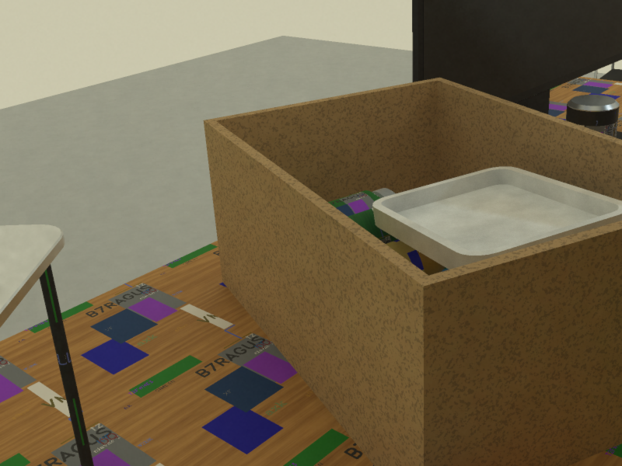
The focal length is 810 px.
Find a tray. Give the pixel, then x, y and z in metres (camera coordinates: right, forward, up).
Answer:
(490, 214), at (0.144, 0.649, 0.015)

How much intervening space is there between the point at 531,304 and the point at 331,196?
38.0cm

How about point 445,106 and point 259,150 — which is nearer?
point 259,150

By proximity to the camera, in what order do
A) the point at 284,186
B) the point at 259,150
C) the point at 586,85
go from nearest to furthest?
1. the point at 284,186
2. the point at 259,150
3. the point at 586,85

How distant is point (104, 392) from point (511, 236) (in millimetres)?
346

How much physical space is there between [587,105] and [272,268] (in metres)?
0.405

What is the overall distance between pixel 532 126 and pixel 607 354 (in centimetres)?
25.8

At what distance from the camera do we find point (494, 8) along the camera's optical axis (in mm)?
957

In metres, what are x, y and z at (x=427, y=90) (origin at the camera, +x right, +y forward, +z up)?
(0.120, 0.835, 0.147)

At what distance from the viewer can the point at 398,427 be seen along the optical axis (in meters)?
0.507

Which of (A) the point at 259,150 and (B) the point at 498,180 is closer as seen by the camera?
(B) the point at 498,180

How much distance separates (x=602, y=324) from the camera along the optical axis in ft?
1.673

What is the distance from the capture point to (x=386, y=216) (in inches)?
25.64

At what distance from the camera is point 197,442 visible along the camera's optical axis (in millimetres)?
593

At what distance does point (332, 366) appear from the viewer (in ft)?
1.934

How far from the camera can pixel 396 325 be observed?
1.565ft

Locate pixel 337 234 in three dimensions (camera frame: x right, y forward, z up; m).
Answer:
(0.017, 0.526, -0.001)

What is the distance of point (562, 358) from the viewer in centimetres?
50.5
